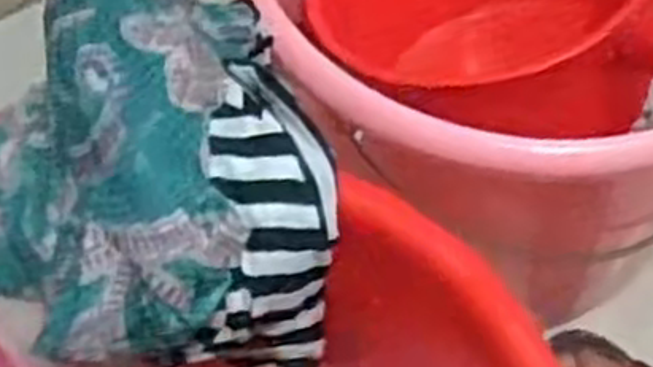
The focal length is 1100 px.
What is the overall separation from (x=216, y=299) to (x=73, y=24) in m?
0.124

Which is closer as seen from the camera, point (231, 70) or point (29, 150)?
point (29, 150)

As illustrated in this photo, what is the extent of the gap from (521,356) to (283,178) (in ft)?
0.398

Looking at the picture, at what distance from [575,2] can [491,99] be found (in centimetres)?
9.9

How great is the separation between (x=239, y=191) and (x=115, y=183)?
0.063m

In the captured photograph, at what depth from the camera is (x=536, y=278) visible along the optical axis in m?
0.755

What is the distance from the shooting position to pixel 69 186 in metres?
0.426

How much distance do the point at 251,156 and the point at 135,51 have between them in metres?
0.066

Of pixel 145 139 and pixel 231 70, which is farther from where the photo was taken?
pixel 231 70

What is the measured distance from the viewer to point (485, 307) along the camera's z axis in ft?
1.484

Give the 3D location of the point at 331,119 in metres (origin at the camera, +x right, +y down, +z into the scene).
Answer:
(0.002, -0.031, 0.531)

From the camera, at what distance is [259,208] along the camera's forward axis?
451 millimetres

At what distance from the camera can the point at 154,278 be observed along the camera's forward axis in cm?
40.9

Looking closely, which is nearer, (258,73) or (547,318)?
(258,73)

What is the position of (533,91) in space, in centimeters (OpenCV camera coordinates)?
(11.8, -5.3, 62.7)

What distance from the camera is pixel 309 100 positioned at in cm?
52.8

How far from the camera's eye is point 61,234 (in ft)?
1.377

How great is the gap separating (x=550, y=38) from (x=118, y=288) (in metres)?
0.385

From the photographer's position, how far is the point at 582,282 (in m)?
0.736

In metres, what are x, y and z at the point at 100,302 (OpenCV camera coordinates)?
(-0.084, 0.044, 0.413)

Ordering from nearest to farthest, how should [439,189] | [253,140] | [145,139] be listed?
[145,139]
[253,140]
[439,189]

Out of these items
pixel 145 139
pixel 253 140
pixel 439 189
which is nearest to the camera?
pixel 145 139

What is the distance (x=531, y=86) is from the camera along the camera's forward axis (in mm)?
627
